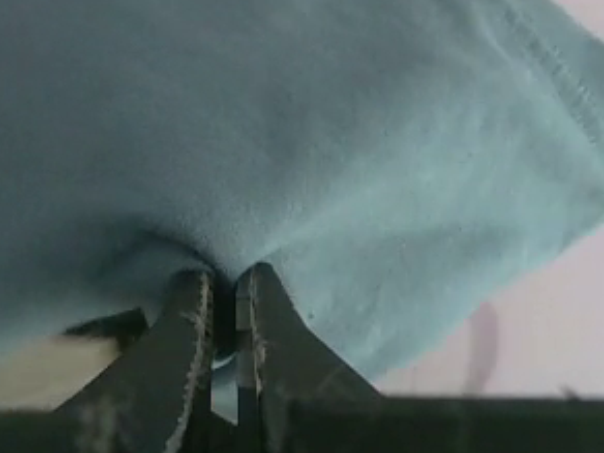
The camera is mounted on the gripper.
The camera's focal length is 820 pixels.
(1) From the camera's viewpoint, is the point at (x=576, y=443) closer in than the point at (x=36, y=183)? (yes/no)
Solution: Yes.
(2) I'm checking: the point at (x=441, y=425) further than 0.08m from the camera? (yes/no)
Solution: No.
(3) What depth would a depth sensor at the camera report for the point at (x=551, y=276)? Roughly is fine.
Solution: About 0.78m.
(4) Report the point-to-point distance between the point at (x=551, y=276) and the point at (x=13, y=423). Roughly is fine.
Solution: About 0.79m.
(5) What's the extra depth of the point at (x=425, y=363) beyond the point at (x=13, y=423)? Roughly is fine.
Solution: About 0.80m.
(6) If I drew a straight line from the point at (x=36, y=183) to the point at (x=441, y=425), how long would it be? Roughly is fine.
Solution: About 0.17m.
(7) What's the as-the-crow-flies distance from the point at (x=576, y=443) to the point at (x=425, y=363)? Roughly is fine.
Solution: About 0.82m.
